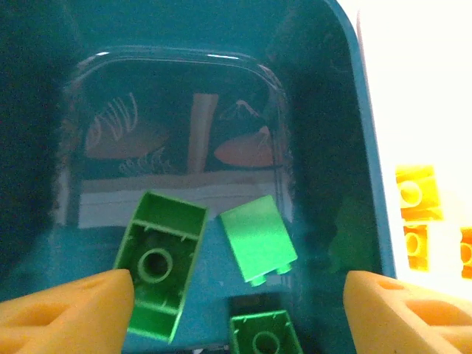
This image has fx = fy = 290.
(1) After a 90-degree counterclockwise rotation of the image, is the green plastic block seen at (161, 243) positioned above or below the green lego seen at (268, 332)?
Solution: Below.
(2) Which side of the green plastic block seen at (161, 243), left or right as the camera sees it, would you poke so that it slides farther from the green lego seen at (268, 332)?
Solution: Right.
